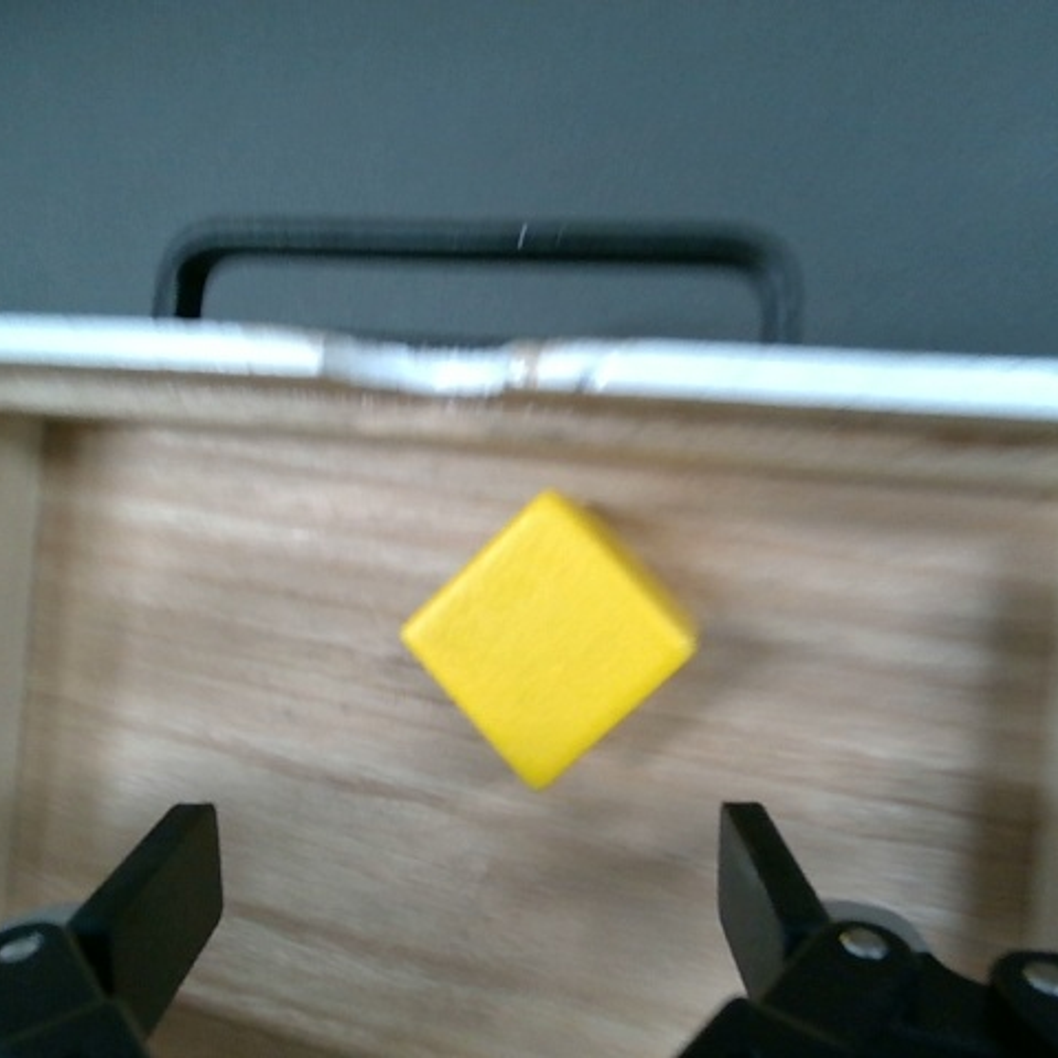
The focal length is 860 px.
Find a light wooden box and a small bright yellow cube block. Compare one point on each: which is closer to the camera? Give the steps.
Light wooden box: at (146, 556), depth ≈ 26.0 cm
Small bright yellow cube block: at (554, 633), depth ≈ 18.9 cm
Depths: 18.9 < 26.0
Answer: small bright yellow cube block
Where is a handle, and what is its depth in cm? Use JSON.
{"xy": [746, 252], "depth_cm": 20.0}
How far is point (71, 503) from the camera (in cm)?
26.5
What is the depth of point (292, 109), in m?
0.351
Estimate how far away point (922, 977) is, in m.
0.100
